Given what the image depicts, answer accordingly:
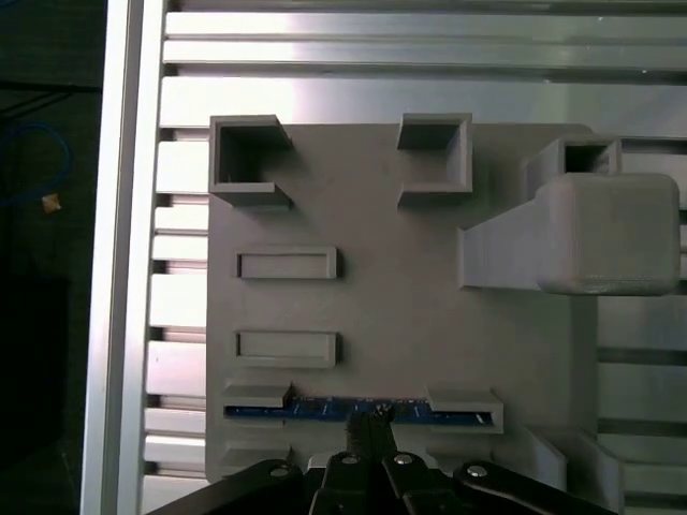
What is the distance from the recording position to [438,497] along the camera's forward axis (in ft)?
0.32

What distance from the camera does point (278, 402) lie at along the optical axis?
0.701 feet

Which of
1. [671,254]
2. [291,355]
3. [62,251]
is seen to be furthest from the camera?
[62,251]

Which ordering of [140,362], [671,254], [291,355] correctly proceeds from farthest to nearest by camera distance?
[140,362] → [291,355] → [671,254]

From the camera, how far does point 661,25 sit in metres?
0.24

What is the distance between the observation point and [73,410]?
1074mm

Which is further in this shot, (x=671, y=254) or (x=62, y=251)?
(x=62, y=251)

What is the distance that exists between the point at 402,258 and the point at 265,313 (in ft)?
0.27

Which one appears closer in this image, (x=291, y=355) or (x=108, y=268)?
(x=291, y=355)

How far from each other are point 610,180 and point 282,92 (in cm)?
19.7

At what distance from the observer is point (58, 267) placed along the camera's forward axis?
1088 mm

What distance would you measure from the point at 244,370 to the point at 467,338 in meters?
0.12

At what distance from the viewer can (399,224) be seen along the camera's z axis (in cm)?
23.6

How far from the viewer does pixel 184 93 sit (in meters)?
0.25

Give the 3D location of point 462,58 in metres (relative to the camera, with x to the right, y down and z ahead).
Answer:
(0.069, -0.118, 0.243)

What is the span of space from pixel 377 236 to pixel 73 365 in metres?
1.13

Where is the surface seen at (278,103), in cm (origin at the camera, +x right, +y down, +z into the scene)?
(-3.7, -9.3, 24.8)

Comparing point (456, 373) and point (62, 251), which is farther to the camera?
point (62, 251)

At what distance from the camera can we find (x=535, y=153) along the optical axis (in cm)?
23.3

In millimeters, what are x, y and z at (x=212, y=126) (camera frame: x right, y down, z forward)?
(-63, -67, 206)

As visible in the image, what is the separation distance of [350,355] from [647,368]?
166 millimetres

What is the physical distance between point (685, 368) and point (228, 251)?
0.26m

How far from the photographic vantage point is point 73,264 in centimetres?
108.6
